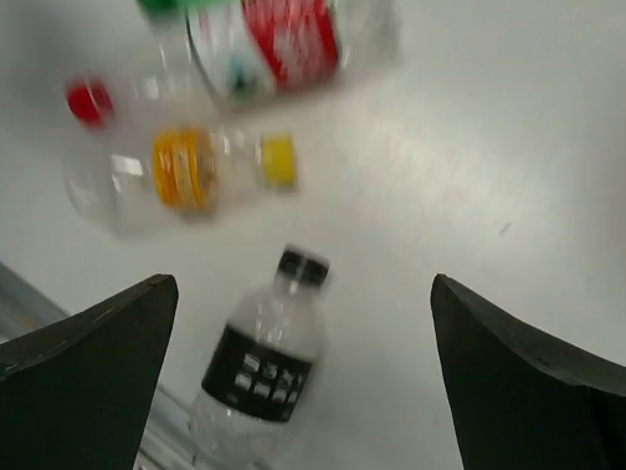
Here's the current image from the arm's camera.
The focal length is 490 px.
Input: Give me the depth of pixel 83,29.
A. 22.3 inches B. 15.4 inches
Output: B. 15.4 inches
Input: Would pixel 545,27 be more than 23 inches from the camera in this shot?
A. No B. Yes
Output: A. No
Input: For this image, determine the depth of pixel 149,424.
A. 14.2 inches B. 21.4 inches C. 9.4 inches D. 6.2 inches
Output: A. 14.2 inches
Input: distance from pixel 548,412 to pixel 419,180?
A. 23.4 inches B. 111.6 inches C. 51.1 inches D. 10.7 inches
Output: D. 10.7 inches
